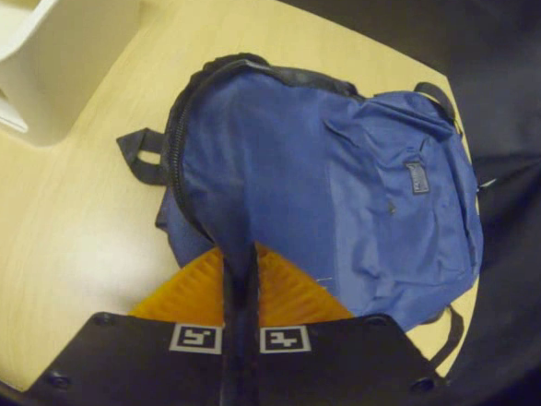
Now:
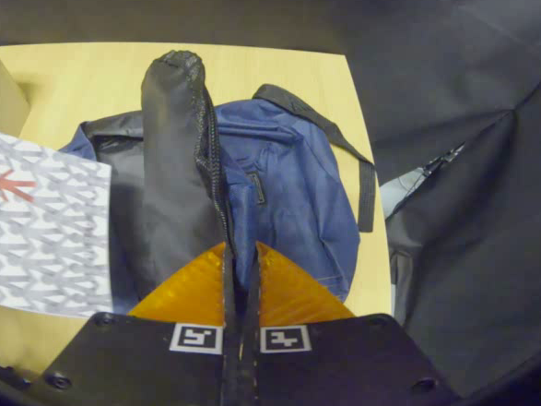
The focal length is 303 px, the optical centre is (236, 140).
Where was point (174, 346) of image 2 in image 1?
on the gripper
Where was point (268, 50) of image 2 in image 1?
[395, 52]
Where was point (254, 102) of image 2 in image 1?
[416, 95]
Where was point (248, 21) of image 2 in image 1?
[399, 19]
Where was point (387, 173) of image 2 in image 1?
hidden
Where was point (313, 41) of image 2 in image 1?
[436, 56]
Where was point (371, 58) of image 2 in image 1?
[473, 85]
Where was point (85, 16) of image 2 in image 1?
out of view
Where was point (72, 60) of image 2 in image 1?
out of view
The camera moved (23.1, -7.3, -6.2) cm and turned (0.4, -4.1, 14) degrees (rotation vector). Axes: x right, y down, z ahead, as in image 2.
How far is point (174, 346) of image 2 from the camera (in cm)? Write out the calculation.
In image 1: it moves with the camera, so can't triangulate
Estimated depth ≈ 6.1 cm
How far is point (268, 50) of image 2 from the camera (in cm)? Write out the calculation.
In image 1: (395, 52)
Lens distortion: too large to triangulate
Estimated depth ≈ 56.1 cm
